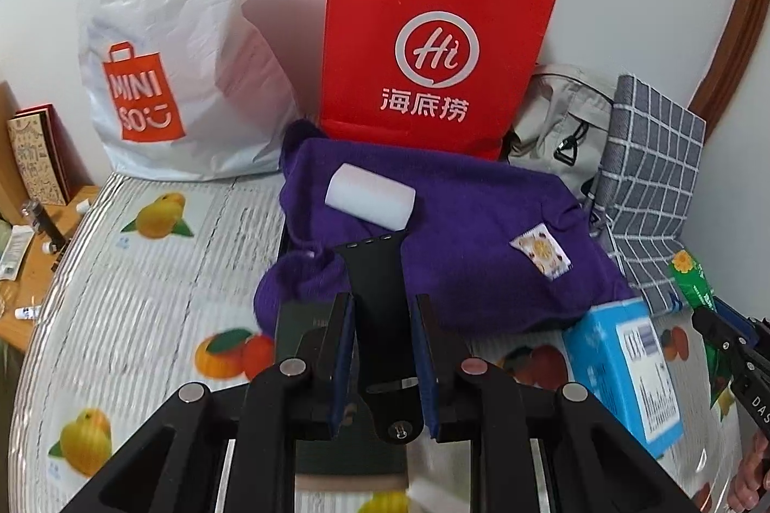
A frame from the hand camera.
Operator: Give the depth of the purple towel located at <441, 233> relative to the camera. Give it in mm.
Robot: ~343 mm
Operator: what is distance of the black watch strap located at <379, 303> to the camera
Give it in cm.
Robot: ~12.0 cm
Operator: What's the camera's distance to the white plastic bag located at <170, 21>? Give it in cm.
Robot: ~18.3 cm
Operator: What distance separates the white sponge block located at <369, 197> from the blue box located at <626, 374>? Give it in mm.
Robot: ~284 mm
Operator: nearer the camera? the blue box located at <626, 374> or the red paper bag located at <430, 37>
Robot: The blue box
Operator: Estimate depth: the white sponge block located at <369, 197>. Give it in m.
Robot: ~0.311 m
